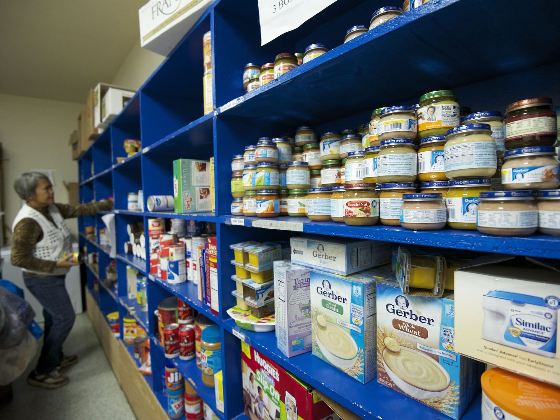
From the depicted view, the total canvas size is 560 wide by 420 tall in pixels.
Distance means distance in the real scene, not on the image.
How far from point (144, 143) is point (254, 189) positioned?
1289 millimetres

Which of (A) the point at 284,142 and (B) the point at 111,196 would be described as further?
(B) the point at 111,196

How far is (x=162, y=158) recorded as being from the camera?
6.79ft

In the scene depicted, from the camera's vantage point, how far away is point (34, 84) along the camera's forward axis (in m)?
4.63

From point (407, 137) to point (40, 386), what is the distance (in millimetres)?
3749

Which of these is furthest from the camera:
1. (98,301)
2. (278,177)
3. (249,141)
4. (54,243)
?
(98,301)

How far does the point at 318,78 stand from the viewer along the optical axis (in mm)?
842

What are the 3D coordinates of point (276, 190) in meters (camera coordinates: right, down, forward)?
(-0.01, -0.07, 1.04)

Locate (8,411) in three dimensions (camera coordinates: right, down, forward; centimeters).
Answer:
(-227, 169, 239)

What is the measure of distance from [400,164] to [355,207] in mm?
140

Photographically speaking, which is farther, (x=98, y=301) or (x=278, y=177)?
(x=98, y=301)

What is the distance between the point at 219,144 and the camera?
1.20 m

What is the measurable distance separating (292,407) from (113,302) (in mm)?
3613

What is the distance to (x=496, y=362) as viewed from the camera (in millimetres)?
533

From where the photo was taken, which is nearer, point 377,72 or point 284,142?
point 377,72

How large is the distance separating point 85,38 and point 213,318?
12.7 ft

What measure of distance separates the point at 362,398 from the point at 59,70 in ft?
18.0

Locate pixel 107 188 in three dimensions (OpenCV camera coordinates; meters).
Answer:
(-2.32, -0.28, 3.85)

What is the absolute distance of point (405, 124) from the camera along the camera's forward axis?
666 millimetres

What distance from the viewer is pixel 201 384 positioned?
148cm

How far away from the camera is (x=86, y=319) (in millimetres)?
4393

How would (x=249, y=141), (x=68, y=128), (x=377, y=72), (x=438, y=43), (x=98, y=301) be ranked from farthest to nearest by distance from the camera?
(x=68, y=128) → (x=98, y=301) → (x=249, y=141) → (x=377, y=72) → (x=438, y=43)

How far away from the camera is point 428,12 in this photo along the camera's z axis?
0.54 m
